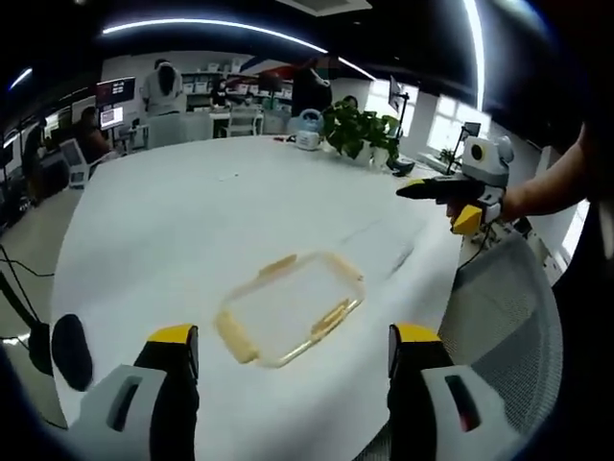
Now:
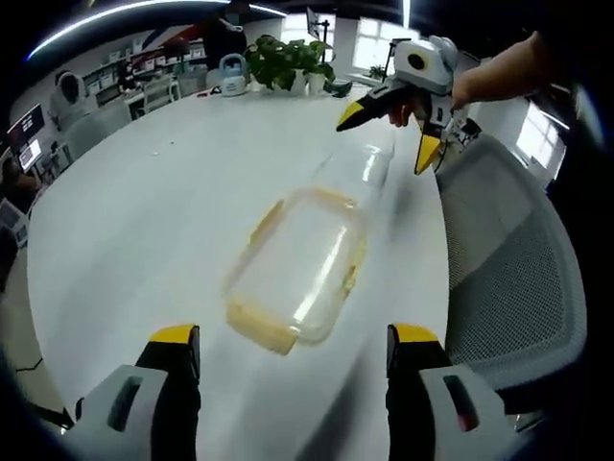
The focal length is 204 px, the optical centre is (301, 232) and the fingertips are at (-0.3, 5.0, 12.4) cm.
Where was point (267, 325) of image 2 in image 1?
[239, 335]
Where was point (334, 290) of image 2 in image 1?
[306, 335]
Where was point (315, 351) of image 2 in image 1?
[266, 372]
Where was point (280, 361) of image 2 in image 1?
[237, 366]
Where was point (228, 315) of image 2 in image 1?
[217, 316]
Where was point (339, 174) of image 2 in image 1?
[361, 250]
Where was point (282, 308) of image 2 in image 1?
[259, 332]
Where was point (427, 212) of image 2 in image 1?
[428, 303]
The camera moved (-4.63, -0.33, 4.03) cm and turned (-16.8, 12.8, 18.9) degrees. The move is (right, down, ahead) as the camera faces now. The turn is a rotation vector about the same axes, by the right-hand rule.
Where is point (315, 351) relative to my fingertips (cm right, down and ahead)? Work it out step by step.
Match in image 1: (266, 372)
Lens distortion: large, but it mostly cancels out here
With the camera's turn undone = (266, 372) rotated by (16.8, -12.8, -18.9) degrees = (260, 311)
Parallax in x = 260 - 315 = -55 px
Pixels from centre = 260 - 301 = -41 px
Depth = (focal length * move right - pixels from centre * move ahead) / parallax = (204 * (-4.63) - (-41) * 4.03) / (-55) = (-944.52 - (-165.23)) / (-55) = -779.29 / (-55) = 14.2 cm
Right of the camera ~ 1.1 cm
Down from the camera ~ 9.5 cm
From the fingertips = (right, down, depth) - fingertips = (1.1, 9.5, 14.2) - (-0.3, 5.0, 12.4) = (1.4, 4.5, 1.8) cm
If I closed now, would that point be between the fingertips? no
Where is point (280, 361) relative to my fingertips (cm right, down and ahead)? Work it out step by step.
Match in image 1: (237, 366)
Lens distortion: large, but it mostly cancels out here
With the camera's turn undone = (237, 366) rotated by (16.8, -12.8, -18.9) degrees = (233, 318)
Parallax in x = 233 - 280 = -47 px
Pixels from centre = 233 - 301 = -68 px
Depth = (focal length * move right - pixels from centre * move ahead) / parallax = (204 * (-4.63) - (-68) * 4.03) / (-47) = (-944.52 - (-274.04)) / (-47) = -670.48 / (-47) = 14.3 cm
Right of the camera ~ -1.8 cm
Down from the camera ~ 10.7 cm
From the fingertips = (right, down, depth) - fingertips = (-1.8, 10.7, 14.3) - (-0.3, 5.0, 12.4) = (-1.5, 5.7, 1.9) cm
If I closed now, would that point be between the fingertips? no
